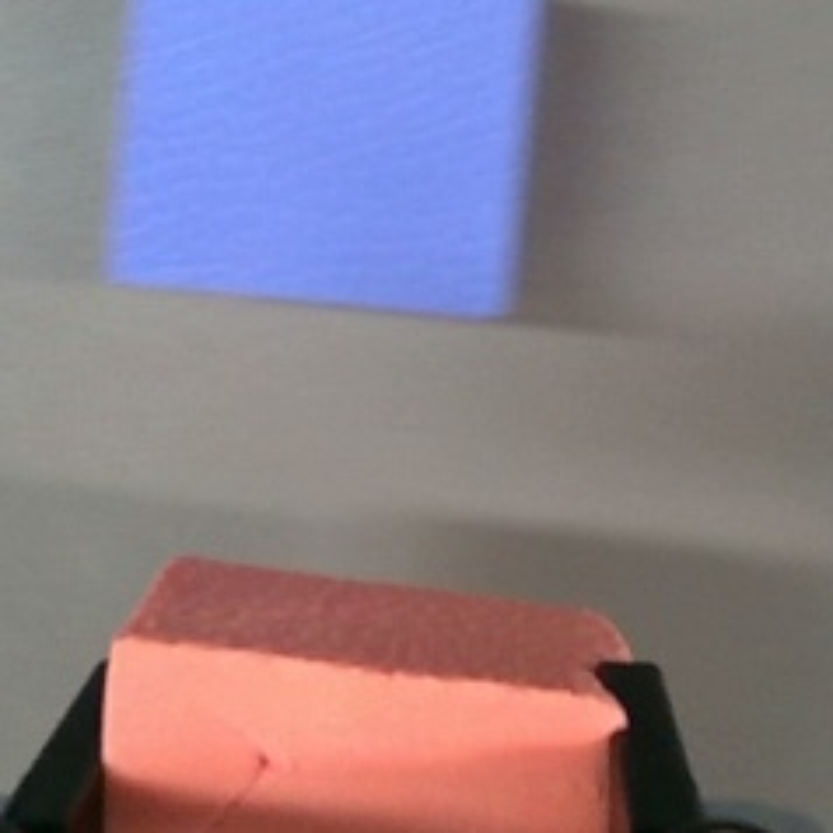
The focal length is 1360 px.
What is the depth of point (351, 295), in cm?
20.4
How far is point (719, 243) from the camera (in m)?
0.259
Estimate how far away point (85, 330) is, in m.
0.264
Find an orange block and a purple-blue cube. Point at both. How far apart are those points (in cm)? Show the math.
Orange block: pixel (358, 771), depth ≈ 13.2 cm
Purple-blue cube: pixel (327, 82), depth ≈ 20.1 cm
Difference across the image ≈ 7.7 cm
Depth difference = 20.1 − 13.2 = 6.9 cm
Straight-line distance = √(difference across the image² + depth difference²) = √(7.7² + 6.9²) = 10.3 cm
